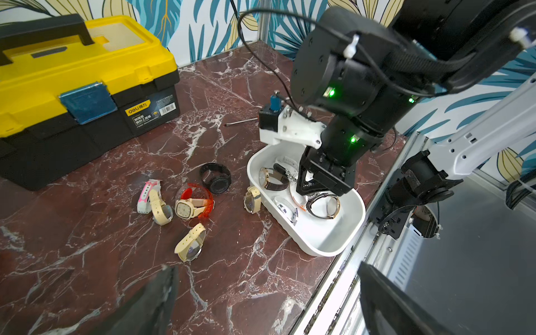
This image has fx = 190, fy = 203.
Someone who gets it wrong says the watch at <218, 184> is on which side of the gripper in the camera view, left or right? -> right
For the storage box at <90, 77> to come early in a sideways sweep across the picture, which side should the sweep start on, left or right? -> left
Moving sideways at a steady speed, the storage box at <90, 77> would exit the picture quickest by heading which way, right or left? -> left
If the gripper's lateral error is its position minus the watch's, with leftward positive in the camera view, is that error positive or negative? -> negative
